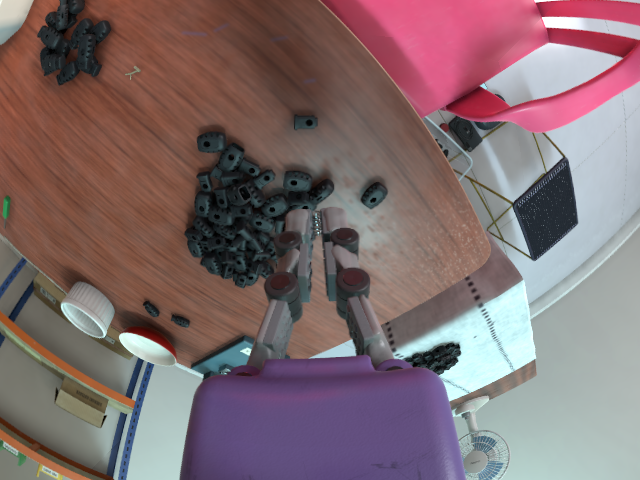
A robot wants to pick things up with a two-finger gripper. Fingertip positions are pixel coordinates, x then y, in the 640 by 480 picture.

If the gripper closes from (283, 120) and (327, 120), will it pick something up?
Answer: Yes

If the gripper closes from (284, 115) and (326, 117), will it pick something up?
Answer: Yes

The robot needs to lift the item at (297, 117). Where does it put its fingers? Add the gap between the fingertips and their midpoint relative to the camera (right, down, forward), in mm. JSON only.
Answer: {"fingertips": [[305, 99], [305, 141]], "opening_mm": 32, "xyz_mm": [-11, -86, 177]}

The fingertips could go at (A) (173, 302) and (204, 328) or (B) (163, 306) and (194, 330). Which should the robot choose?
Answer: B

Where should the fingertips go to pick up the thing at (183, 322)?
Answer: [[168, 313], [195, 323]]

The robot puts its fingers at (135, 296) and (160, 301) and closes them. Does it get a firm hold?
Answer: No

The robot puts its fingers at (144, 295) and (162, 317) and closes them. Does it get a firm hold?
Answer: Yes

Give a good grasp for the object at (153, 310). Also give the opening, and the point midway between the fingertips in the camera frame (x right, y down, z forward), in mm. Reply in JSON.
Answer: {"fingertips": [[140, 304], [164, 308]], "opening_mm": 44, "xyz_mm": [-236, 94, 311]}

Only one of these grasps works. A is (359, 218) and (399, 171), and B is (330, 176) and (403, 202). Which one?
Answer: A

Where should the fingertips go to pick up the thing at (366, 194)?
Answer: [[358, 178], [387, 205]]

